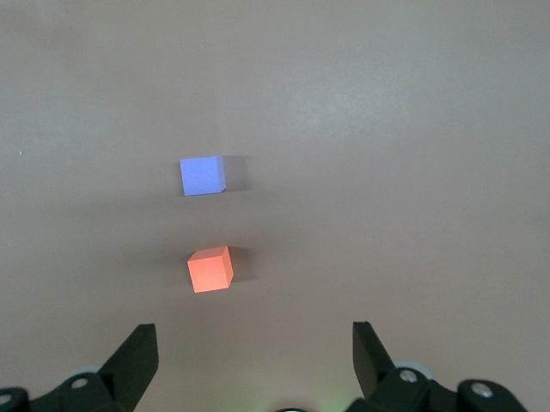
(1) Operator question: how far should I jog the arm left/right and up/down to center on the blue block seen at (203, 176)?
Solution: Left 10.5 centimeters, then up 6.6 centimeters.
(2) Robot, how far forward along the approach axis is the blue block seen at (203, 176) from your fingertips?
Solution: 38.6 centimeters.
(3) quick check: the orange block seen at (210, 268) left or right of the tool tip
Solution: Left.
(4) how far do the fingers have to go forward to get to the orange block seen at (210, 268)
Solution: 40.5 centimeters.
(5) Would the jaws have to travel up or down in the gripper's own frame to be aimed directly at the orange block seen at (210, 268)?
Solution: Down.
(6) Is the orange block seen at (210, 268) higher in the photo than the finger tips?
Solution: Yes.
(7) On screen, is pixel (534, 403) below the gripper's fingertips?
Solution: Yes.
